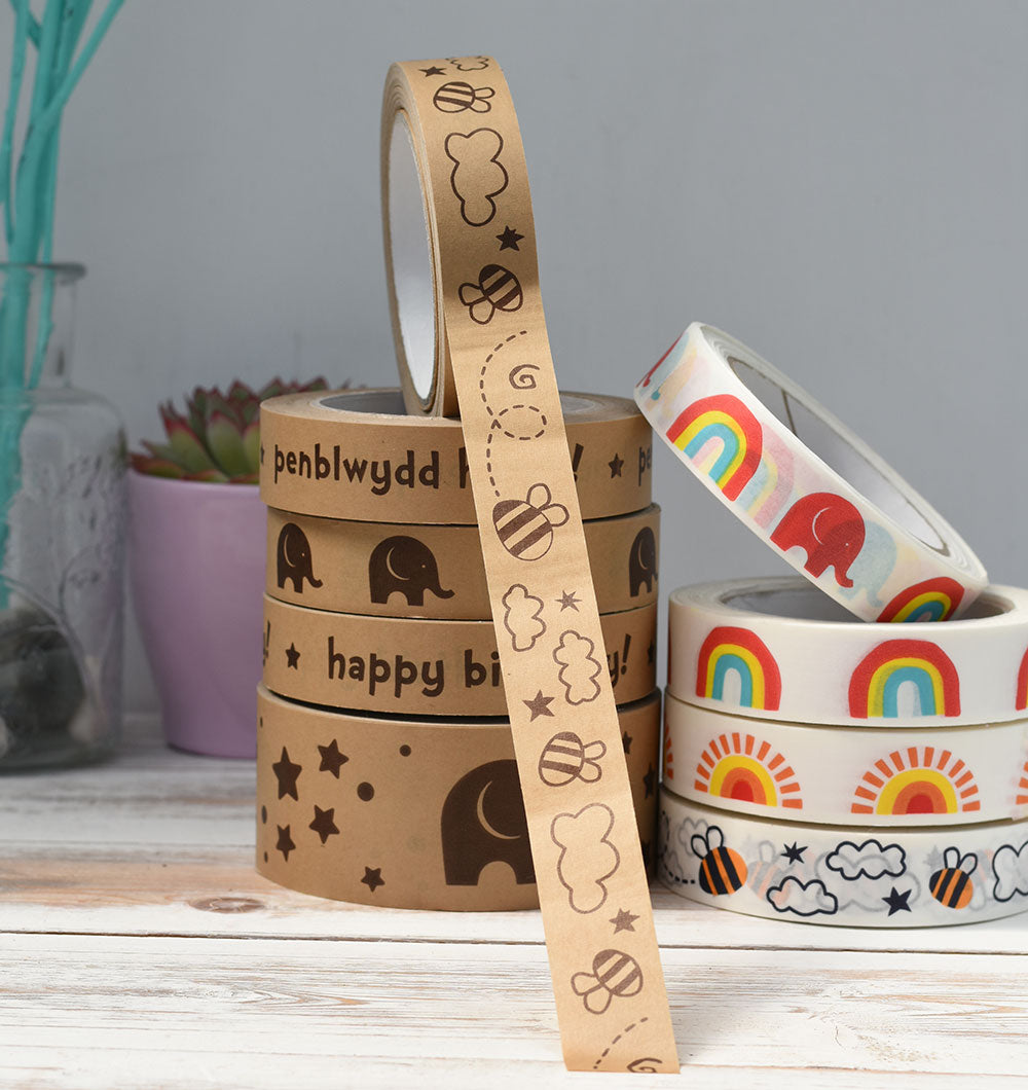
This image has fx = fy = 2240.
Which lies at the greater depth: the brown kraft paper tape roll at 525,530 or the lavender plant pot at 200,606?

lavender plant pot

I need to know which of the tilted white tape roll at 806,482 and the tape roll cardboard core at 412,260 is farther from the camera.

tape roll cardboard core

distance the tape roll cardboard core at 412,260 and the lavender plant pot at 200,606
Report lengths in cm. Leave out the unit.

12.6

